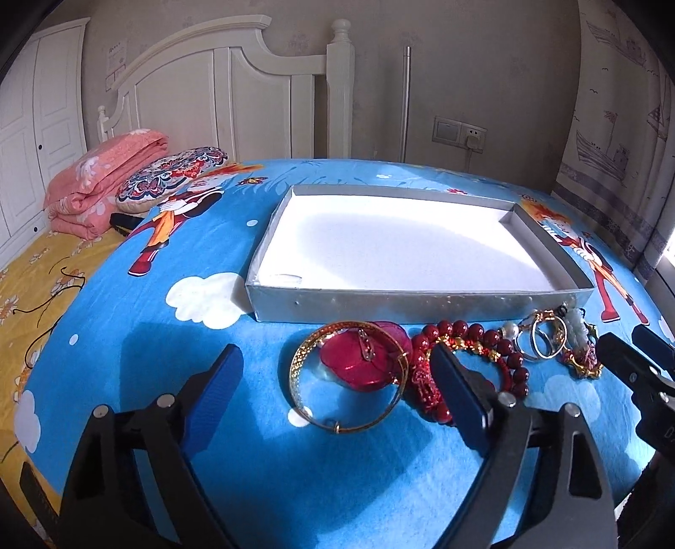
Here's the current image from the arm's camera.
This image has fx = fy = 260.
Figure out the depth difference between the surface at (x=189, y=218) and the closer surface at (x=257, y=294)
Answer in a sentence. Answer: From the viewpoint, the surface at (x=189, y=218) is farther than the surface at (x=257, y=294) by approximately 14.3cm.
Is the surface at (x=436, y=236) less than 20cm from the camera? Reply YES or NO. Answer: NO
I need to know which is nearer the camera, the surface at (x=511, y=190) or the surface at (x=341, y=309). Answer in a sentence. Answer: Of the surface at (x=511, y=190) and the surface at (x=341, y=309), the shallower in depth is the surface at (x=341, y=309).
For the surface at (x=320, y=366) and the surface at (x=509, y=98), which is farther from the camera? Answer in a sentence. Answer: Seen from the camera, of the surface at (x=320, y=366) and the surface at (x=509, y=98) the further one is the surface at (x=509, y=98).
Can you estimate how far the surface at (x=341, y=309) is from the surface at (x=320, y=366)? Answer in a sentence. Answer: The vector from the surface at (x=320, y=366) to the surface at (x=341, y=309) has a length of 3.7cm.
